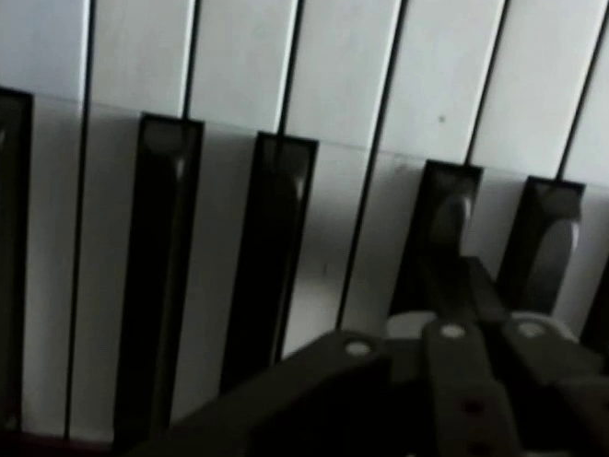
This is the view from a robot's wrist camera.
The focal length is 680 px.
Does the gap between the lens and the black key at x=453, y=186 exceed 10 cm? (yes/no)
yes
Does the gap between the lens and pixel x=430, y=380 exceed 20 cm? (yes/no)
no
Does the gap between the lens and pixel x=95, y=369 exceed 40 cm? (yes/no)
no
